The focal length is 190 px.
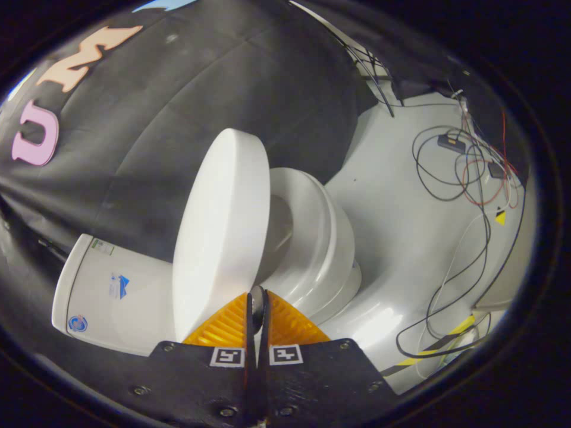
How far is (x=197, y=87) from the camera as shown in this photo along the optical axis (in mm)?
433

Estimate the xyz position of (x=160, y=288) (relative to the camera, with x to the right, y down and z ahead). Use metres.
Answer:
(-0.325, 0.229, 0.405)

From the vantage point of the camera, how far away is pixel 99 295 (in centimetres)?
24.1

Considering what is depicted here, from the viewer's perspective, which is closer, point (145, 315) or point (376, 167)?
point (145, 315)

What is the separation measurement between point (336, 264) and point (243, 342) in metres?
0.215

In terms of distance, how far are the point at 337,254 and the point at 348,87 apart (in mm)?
813

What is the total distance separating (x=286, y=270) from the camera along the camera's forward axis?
27.3cm

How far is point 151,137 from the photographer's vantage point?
475 millimetres

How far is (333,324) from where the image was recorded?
0.474m

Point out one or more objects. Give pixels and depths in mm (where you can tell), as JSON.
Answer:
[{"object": "yellow-and-black tape strip", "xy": [444, 340]}, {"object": "white floor", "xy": [394, 196], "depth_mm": 623}, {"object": "white lid", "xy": [222, 231]}]

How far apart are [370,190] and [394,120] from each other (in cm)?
56.3

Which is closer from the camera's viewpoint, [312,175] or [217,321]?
[217,321]

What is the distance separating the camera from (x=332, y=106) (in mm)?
650

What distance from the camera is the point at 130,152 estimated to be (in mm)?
468

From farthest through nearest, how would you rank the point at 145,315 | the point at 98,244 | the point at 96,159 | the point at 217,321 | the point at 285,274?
the point at 96,159, the point at 98,244, the point at 145,315, the point at 285,274, the point at 217,321

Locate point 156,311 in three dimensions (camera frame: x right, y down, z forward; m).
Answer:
(-0.302, 0.274, 0.337)

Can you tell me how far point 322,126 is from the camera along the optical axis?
69.2 centimetres

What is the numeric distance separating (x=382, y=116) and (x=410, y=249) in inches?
34.53
